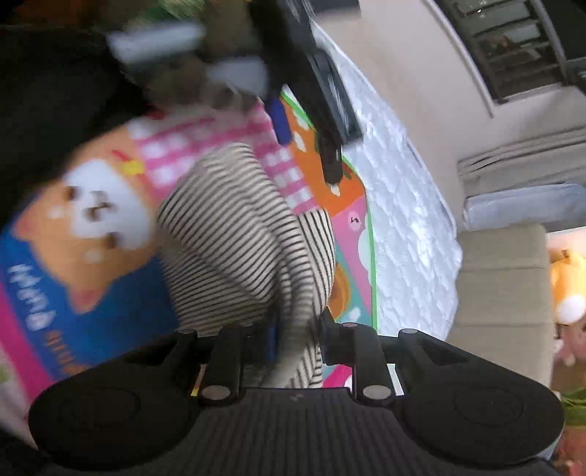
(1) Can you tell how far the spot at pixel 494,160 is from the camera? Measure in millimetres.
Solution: 1184 mm.
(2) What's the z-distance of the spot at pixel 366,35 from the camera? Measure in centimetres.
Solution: 93.7 cm.
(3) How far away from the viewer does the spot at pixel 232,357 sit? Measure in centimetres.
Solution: 7.2 cm.
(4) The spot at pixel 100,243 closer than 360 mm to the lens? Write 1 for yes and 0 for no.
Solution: 1
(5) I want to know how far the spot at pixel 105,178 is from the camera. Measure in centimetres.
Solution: 20.8 cm.
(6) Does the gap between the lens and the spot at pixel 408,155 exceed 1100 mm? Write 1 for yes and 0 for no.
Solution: 0
